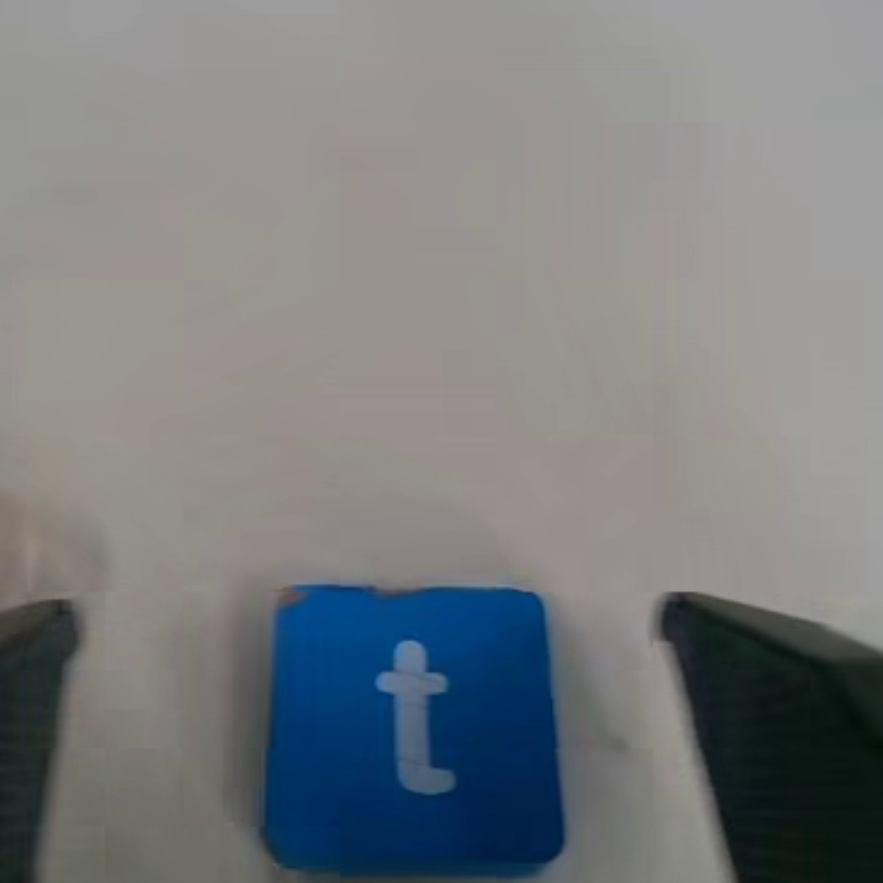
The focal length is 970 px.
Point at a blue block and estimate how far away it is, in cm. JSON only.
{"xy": [414, 725], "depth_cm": 10.5}
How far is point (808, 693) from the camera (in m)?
0.076
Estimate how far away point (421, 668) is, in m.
0.108
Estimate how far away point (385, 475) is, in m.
0.129
